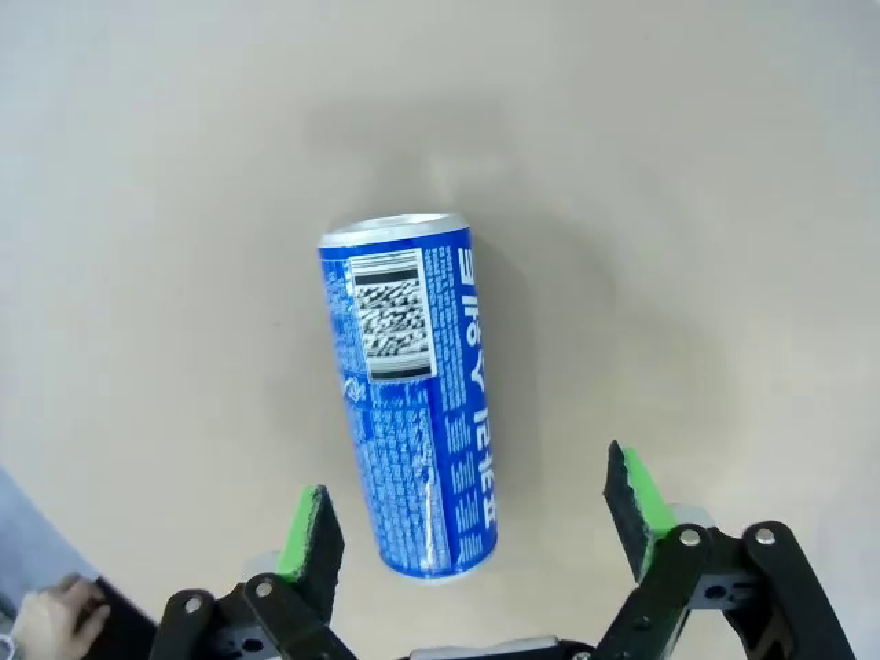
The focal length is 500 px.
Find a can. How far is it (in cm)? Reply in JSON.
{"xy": [399, 271], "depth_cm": 14.6}
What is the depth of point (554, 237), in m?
0.190
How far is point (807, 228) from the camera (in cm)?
17.8
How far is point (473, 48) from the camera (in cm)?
17.2
